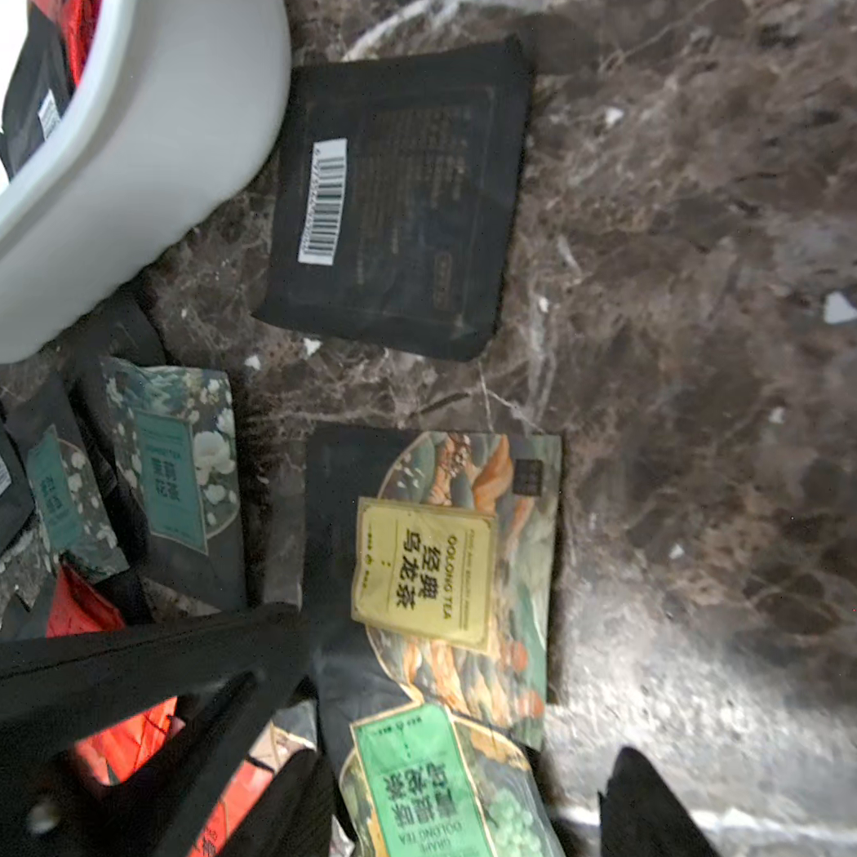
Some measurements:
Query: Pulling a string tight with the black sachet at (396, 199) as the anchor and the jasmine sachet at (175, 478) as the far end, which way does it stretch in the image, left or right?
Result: Left
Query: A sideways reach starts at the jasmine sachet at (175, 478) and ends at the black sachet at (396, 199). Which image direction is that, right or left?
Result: Right
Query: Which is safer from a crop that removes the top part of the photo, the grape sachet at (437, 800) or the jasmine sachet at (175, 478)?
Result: The grape sachet
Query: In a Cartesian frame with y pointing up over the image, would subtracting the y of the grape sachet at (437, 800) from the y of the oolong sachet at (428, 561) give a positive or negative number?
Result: Positive
